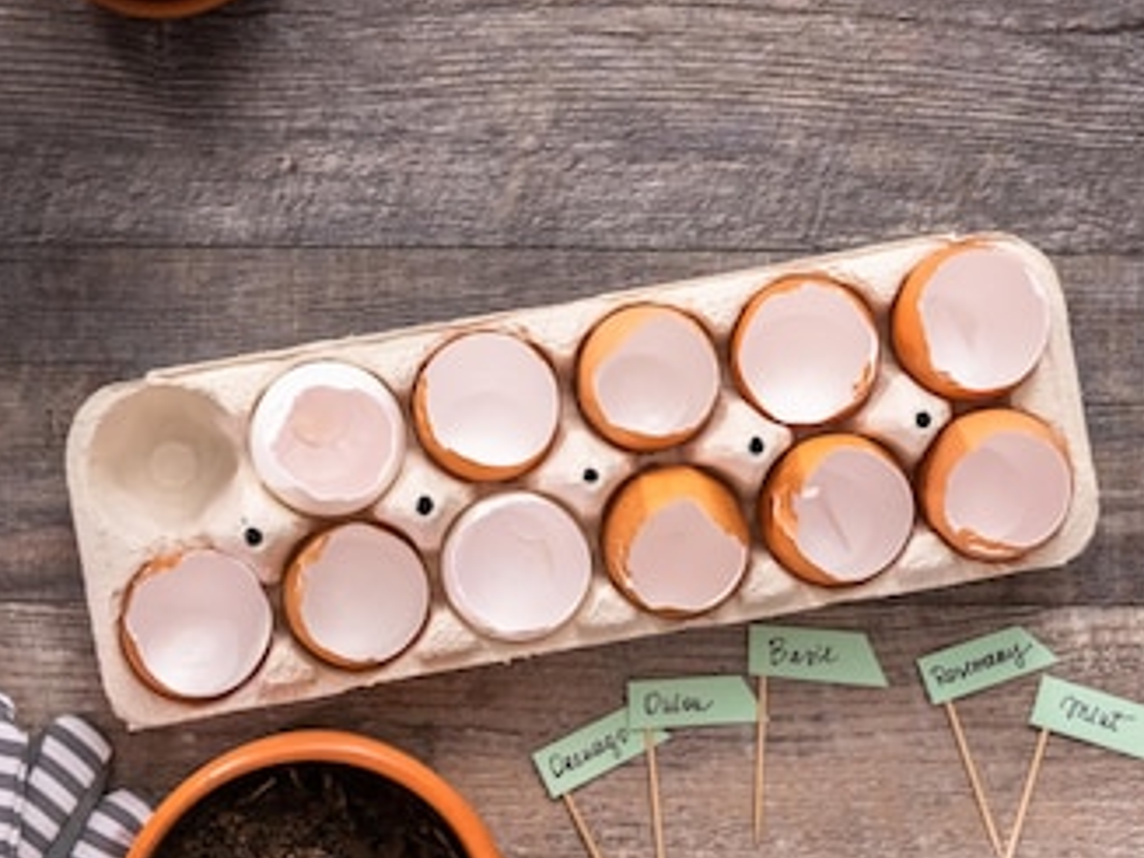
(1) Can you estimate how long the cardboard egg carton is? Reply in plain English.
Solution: The actual length of the cardboard egg carton is close to 294 mm.
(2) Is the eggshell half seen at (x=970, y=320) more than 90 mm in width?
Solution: No
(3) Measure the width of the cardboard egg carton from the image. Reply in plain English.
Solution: The real-world width of the cardboard egg carton is close to 98 mm.
